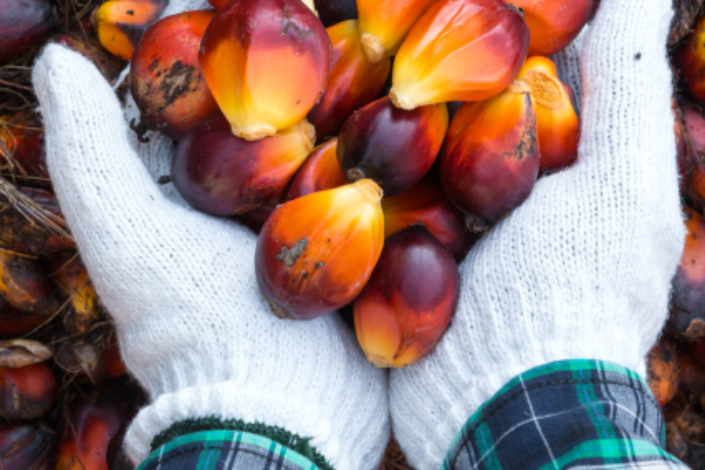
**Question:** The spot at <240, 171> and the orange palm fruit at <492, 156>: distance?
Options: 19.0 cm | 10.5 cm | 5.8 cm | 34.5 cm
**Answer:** 5.8 cm

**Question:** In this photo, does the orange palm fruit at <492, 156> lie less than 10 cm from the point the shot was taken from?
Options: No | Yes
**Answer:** No

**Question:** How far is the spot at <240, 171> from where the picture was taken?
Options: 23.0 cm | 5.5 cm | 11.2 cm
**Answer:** 23.0 cm

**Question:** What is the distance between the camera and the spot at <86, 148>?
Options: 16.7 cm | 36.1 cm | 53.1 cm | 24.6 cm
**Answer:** 24.6 cm

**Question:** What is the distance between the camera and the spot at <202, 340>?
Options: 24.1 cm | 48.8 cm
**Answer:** 24.1 cm

